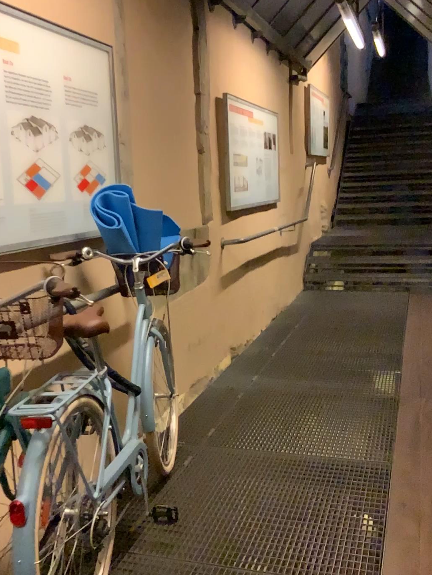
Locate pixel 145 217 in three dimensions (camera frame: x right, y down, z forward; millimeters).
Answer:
(-304, -306, 2868)

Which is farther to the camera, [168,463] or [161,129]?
[161,129]

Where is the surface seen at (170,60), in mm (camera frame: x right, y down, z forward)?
(-294, -1481, 4292)

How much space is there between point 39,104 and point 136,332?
3.22 ft

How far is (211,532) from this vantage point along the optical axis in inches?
101

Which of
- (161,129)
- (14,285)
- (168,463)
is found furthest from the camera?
(161,129)

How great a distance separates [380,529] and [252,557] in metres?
0.51

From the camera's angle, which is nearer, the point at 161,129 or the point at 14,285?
the point at 14,285

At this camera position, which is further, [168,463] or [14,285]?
[168,463]

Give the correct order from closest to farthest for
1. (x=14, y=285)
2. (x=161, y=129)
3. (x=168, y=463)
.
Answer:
(x=14, y=285) < (x=168, y=463) < (x=161, y=129)

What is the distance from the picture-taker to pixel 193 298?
4.44 m

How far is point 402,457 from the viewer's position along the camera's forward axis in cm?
312

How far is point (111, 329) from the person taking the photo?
2636 mm

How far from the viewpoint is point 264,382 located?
4212mm

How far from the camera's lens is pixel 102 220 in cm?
276

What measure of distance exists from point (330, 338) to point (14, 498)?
3527mm

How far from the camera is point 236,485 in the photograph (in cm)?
292

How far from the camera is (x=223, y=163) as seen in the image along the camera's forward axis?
4916mm

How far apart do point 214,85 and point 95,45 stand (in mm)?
1773

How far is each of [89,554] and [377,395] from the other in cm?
229

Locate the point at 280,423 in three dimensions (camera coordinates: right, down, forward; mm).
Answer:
(346, 731, 3599)

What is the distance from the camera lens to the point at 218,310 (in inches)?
188

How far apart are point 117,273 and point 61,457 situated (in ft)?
2.83
